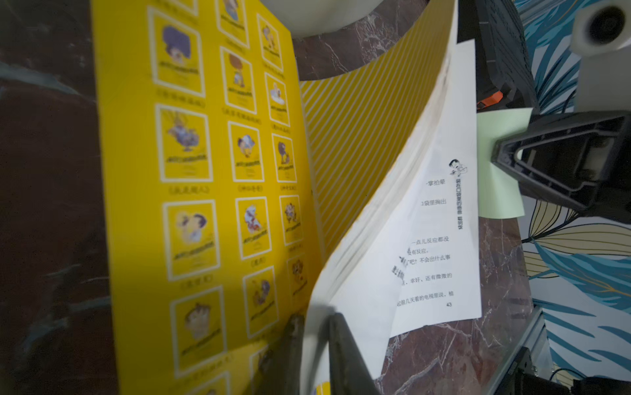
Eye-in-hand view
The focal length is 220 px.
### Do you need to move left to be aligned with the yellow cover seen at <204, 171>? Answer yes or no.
yes

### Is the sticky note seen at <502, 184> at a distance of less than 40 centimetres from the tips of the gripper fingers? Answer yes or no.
yes

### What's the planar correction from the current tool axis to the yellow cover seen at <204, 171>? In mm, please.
36 millimetres to the left, 62 millimetres up.

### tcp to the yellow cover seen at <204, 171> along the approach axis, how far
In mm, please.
About 5 millimetres.

